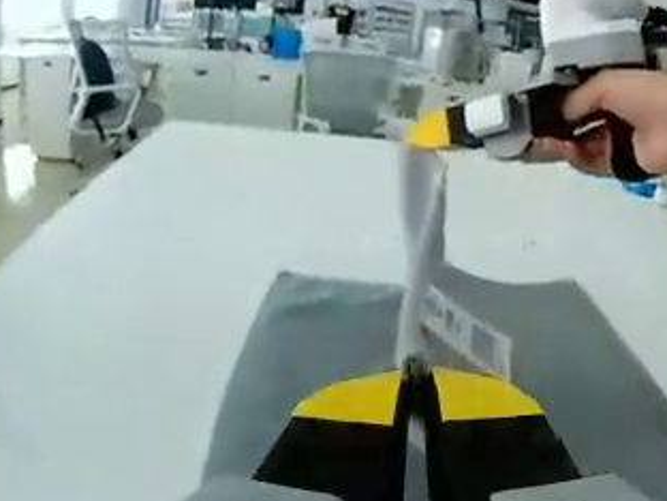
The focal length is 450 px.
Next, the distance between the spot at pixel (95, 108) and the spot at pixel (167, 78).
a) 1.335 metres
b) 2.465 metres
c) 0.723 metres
c)

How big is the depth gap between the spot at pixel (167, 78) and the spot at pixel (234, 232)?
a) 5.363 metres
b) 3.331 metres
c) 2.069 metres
c)

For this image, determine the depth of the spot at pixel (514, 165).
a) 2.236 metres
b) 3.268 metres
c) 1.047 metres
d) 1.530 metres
c)

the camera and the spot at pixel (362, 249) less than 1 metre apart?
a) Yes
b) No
a)

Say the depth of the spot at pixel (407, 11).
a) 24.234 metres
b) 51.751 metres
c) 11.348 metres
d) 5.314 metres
d)

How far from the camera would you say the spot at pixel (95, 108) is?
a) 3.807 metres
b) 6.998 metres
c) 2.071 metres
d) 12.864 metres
c)

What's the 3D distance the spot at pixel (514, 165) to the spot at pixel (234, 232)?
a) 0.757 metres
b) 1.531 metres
a)

